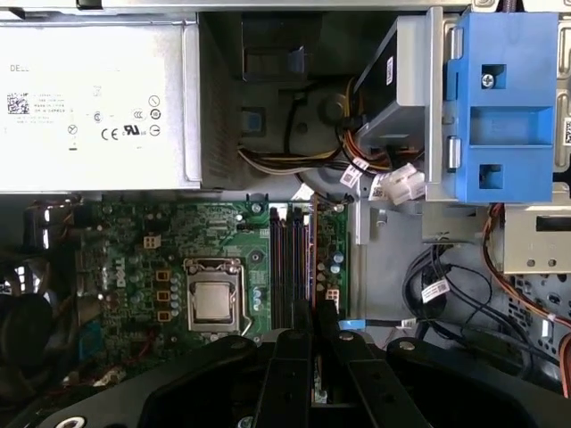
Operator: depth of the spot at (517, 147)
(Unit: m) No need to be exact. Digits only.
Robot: 0.15
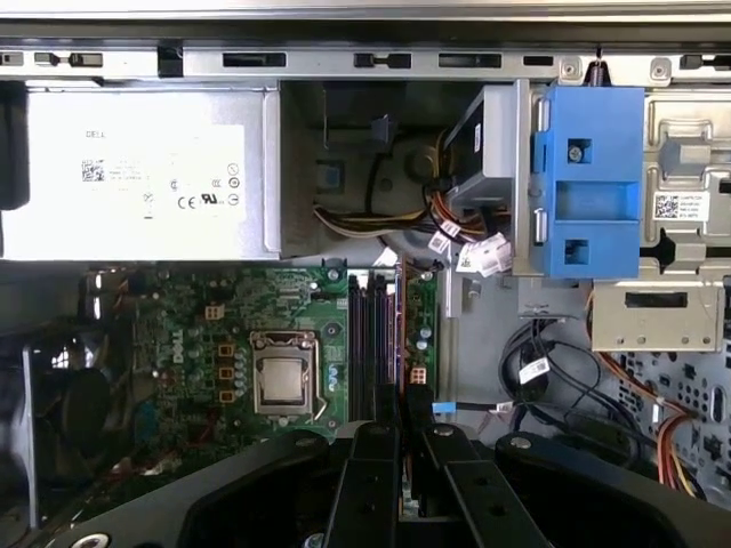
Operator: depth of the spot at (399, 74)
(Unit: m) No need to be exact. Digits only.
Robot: 0.19
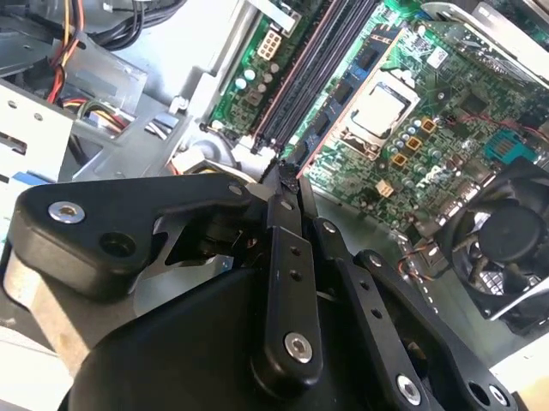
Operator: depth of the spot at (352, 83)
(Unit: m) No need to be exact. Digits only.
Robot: 0.16
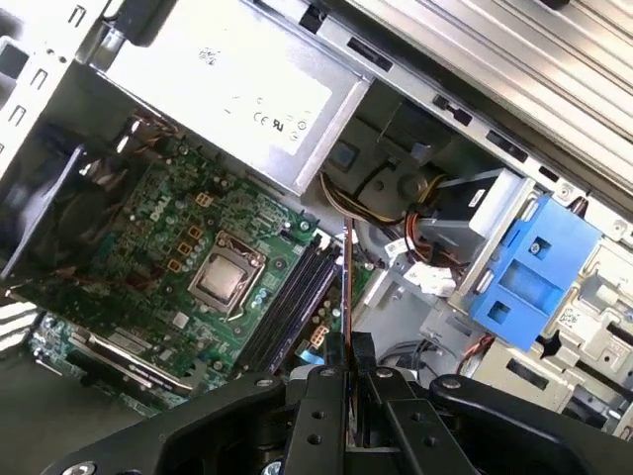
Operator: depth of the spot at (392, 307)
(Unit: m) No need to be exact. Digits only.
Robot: 0.39
